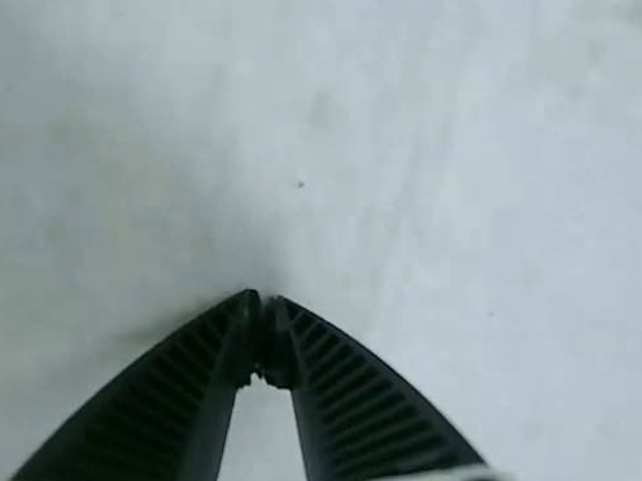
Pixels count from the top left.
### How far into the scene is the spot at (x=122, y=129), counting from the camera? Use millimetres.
Approximately 127 millimetres.

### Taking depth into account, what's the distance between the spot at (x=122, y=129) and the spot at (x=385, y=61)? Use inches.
2.5 inches or so.

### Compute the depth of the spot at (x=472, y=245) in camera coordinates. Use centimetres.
16.4 centimetres or so.

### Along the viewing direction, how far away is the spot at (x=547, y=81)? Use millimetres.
It's 152 millimetres away.

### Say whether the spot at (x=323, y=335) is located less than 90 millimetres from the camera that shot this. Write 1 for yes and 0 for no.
0

